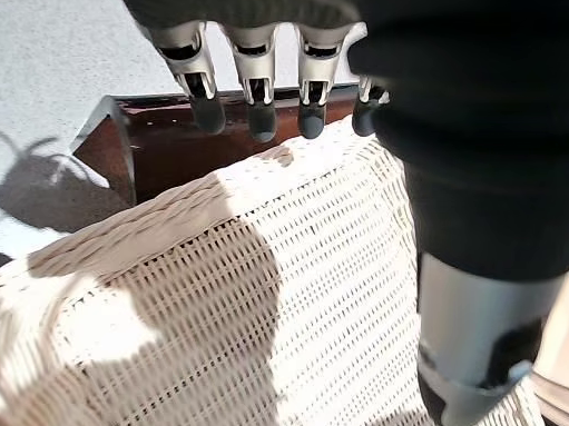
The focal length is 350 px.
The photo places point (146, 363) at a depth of 18.8 centimeters.
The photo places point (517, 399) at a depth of 29.2 centimeters.
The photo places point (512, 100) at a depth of 4.7 centimeters.
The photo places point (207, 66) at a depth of 14.2 centimeters.
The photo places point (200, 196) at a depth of 18.9 centimeters.
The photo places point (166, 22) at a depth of 7.8 centimeters.
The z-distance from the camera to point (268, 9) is 7.0 centimeters.
